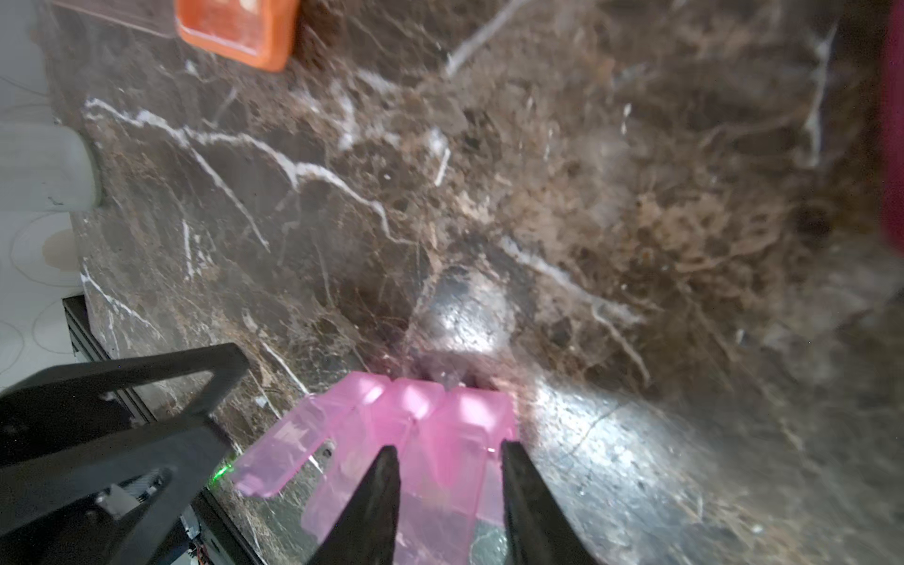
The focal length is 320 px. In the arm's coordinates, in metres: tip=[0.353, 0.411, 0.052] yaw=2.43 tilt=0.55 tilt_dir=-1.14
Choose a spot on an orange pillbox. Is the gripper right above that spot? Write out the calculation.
Orange pillbox: at (246, 30)
Spot straight below the gripper: (484, 415)
Gap right in the picture ≈ -0.104 m
Gap up in the picture ≈ 0.132 m
Picture right, in the arm's axes = (cos(yaw), sin(yaw)) = (cos(2.43), sin(2.43)) = (-0.757, 0.653)
Picture up, in the arm's axes = (-sin(yaw), cos(yaw)) = (-0.653, -0.757)
Move = gap right × picture right + gap up × picture up = -0.104 × (-0.757, 0.653) + 0.132 × (-0.653, -0.757) = (-0.007, -0.168) m
New position = tip + move = (0.353, 0.411) + (-0.007, -0.168) = (0.346, 0.243) m
Distance to move = √((-0.007)² + (-0.168)²) = 0.168 m
Lined up (within 0.02 m)? 0.168 ≥ 0.02, so no
